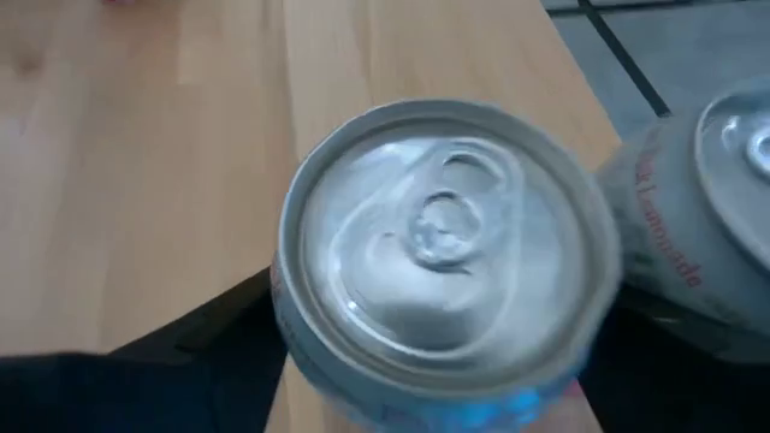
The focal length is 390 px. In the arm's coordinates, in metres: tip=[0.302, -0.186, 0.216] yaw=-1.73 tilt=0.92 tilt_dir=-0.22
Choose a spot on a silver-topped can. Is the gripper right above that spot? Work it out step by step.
Silver-topped can: at (446, 241)
Spot straight below the gripper: (423, 284)
Offset right in the picture ~ 0.000 m
Offset up in the picture ~ -0.004 m
Picture right, in the arm's axes = (cos(yaw), sin(yaw)) = (cos(-1.73), sin(-1.73)) = (-0.159, -0.987)
Picture up, in the arm's axes = (-sin(yaw), cos(yaw)) = (0.987, -0.159)
Move = offset right * picture right + offset up * picture up = 0.000 * (-0.159, -0.987) + (-0.004) * (0.987, -0.159) = (-0.004, 0.001) m
Goal = tip + move = (0.302, -0.186) + (-0.004, 0.001) = (0.298, -0.185) m
Distance to move = sqrt((-0.004)**2 + 0.001**2) = 0.004 m
Lined up (within 0.02 m)? 0.004 < 0.02, so yes
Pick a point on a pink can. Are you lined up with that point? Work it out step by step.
Pink can: at (709, 181)
Spot straight below the gripper: (423, 284)
Offset right in the picture ~ 0.057 m
Offset up in the picture ~ 0.009 m
Picture right, in the arm's axes = (cos(yaw), sin(yaw)) = (cos(-1.73), sin(-1.73)) = (-0.159, -0.987)
Picture up, in the arm's axes = (-sin(yaw), cos(yaw)) = (0.987, -0.159)
Move = offset right * picture right + offset up * picture up = 0.057 * (-0.159, -0.987) + 0.009 * (0.987, -0.159) = (0.000, -0.058) m
Goal = tip + move = (0.302, -0.186) + (0.000, -0.058) = (0.302, -0.244) m
Distance to move = sqrt(0.000**2 + (-0.058)**2) = 0.058 m
Lined up (within 0.02 m)? 0.058 >= 0.02, so no
